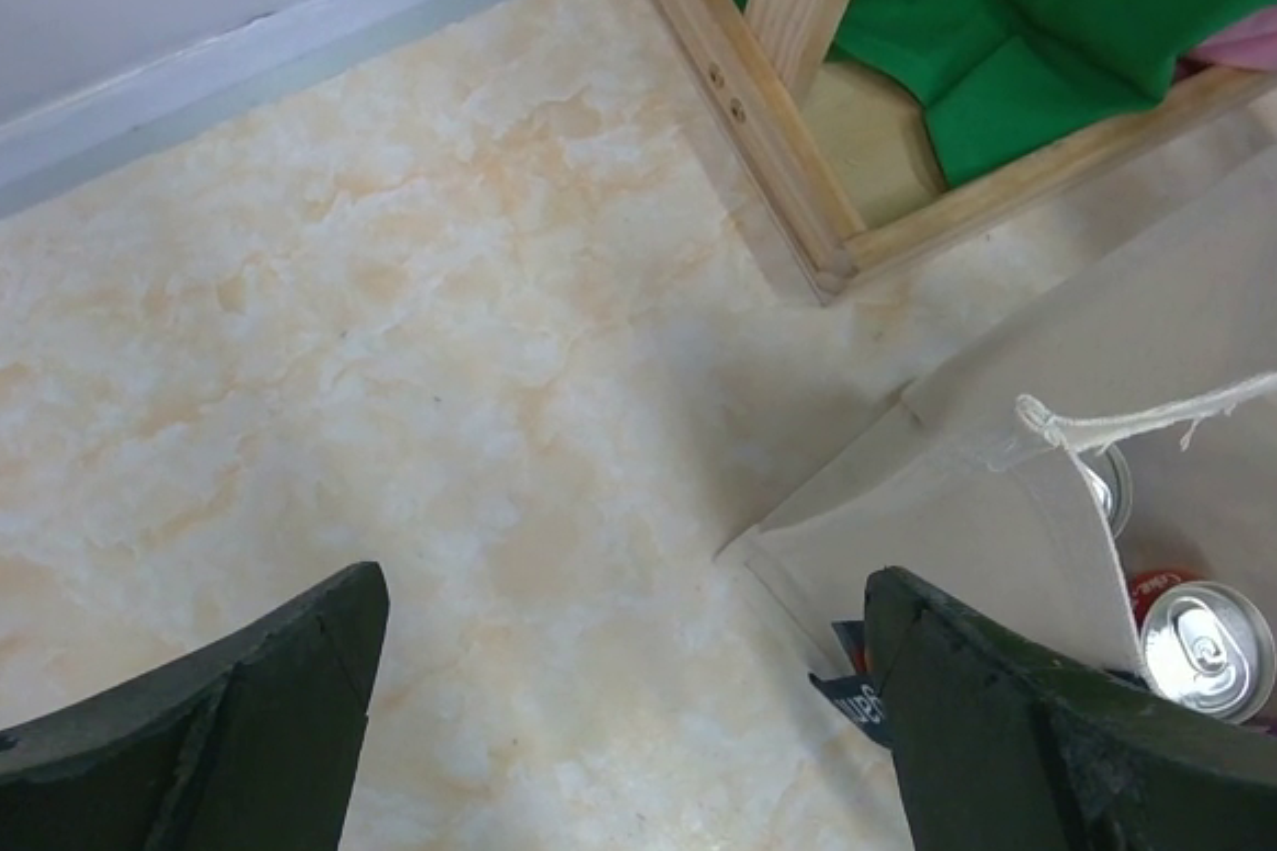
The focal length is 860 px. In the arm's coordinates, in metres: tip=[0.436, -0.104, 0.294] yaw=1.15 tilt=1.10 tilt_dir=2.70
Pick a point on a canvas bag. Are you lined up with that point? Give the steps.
Canvas bag: at (1168, 356)
Going straight down, the gripper lands at: (614, 646)
Error right in the picture: about 0.162 m
Error up in the picture: about 0.077 m
Picture right, in the arm's axes = (cos(yaw), sin(yaw)) = (cos(1.15), sin(1.15)) = (0.408, 0.913)
Picture up, in the arm's axes = (-sin(yaw), cos(yaw)) = (-0.913, 0.408)
Move = error right * picture right + error up * picture up = 0.162 * (0.408, 0.913) + 0.077 * (-0.913, 0.408) = (-0.004, 0.179) m
New position = tip + move = (0.436, -0.104) + (-0.004, 0.179) = (0.432, 0.075) m
Length of the move = sqrt((-0.004)^2 + 0.179^2) = 0.179 m
Lined up (within 0.02 m)? 0.179 >= 0.02, so no
